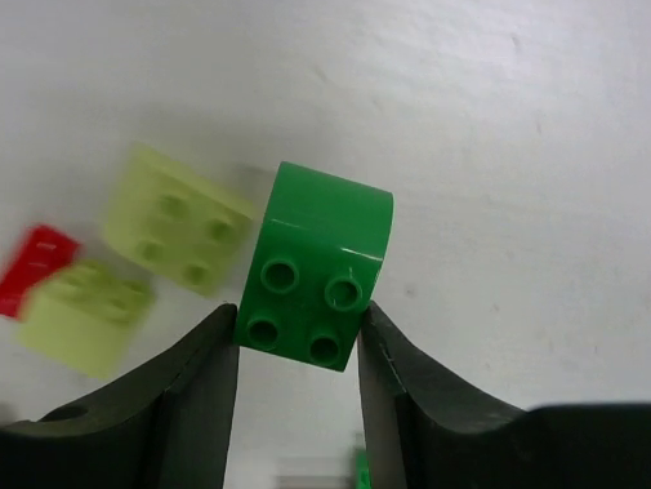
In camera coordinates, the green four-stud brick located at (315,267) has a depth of 12 cm.
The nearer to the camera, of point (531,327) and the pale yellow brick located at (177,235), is the pale yellow brick located at (177,235).
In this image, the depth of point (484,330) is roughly 19 cm.
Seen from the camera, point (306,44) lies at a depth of 17 cm.
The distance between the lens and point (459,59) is 17 cm.
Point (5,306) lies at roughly 17 cm from the camera.
